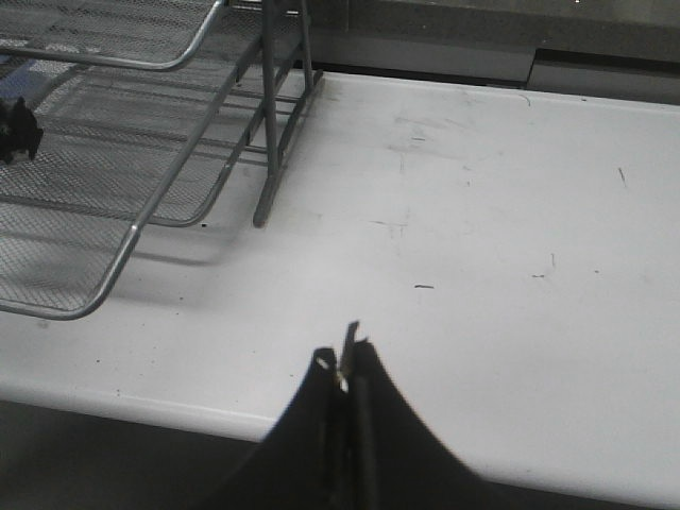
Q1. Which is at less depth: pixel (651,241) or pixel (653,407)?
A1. Pixel (653,407) is nearer the lens.

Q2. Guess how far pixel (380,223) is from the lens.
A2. Roughly 477mm.

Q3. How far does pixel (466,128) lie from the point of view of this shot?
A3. Depth: 593mm.

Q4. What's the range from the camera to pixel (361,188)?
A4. Looks like 512mm.

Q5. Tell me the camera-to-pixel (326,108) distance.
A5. Approximately 614mm.

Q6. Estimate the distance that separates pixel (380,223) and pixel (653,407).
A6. It's about 247mm.

